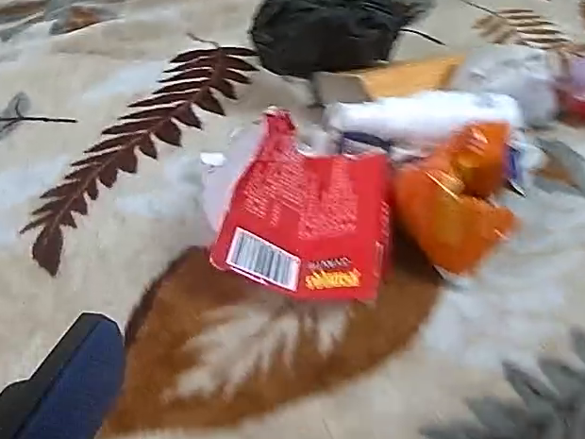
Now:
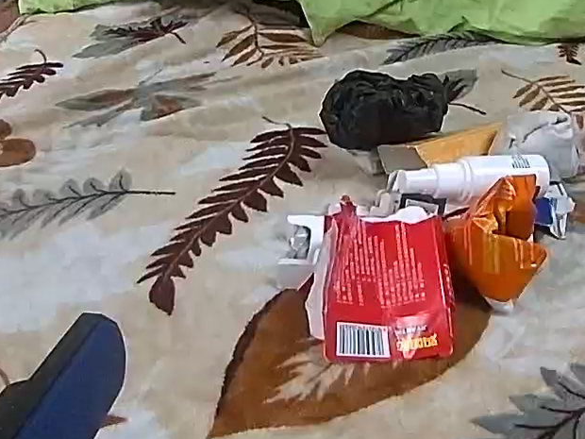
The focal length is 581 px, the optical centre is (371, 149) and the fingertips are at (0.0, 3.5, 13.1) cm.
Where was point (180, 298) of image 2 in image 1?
[68, 255]
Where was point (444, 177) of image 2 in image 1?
[393, 115]
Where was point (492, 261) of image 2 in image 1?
[449, 227]
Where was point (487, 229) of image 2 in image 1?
[445, 187]
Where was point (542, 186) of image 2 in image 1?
[510, 134]
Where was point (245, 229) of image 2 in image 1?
[153, 168]
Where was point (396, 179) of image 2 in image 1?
[334, 114]
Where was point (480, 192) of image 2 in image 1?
[437, 136]
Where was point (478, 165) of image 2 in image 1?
[435, 103]
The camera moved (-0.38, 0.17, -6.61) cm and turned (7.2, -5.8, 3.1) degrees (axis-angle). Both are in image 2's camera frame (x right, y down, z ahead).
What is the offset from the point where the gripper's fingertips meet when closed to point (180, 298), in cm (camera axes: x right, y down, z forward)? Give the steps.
Same point in image 1: (68, 255)
Lens distortion: large, but it mostly cancels out here
Corrected for the turn = (68, 255) rotated by (-7.2, 5.8, -3.1) degrees = (139, 341)
Disparity in y = 341 - 298 = 43 px
Pixels from centre = 341 - 149 = 192 px
Depth = (focal length * move down - pixels from centre * move ahead) / disparity = (581 * 0.17 - 192 * (-6.61)) / 43 = (98.77 - (-1269.12)) / 43 = 1367.89 / 43 = 31.8 cm
Right of the camera ≈ -11.2 cm
Down from the camera ≈ 8.8 cm
From the fingertips = (right, down, depth) - fingertips = (-11.2, 8.8, 31.8) - (0.0, 3.5, 13.1) = (-11.2, 5.3, 18.7) cm
Between the fingers? no
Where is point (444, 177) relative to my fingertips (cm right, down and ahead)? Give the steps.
Same point in image 1: (393, 115)
Lens distortion: too large to triangulate
Estimated depth ≈ 35.8 cm
Right of the camera = (x - centre x) * depth / focal length = (444 - 371) * 35.8 / 581 = 4.5 cm
Down from the camera = (y - centre y) * depth / focal length = (177 - 149) * 35.8 / 581 = 1.7 cm
From the fingertips = (right, down, depth) - fingertips = (4.5, 1.7, 35.8) - (0.0, 3.5, 13.1) = (4.5, -1.8, 22.7) cm
Between the fingers? no
